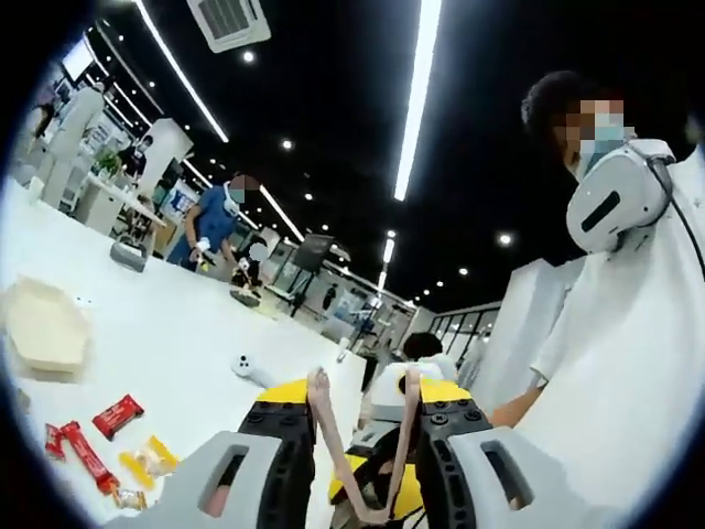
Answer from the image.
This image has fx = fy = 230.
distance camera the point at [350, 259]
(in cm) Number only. 566.9
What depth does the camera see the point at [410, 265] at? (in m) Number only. 5.142
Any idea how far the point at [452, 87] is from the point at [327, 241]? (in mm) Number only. 1839
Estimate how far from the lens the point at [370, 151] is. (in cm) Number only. 277.4
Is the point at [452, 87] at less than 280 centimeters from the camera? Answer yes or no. Yes.
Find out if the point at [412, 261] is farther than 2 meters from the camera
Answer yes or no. Yes.
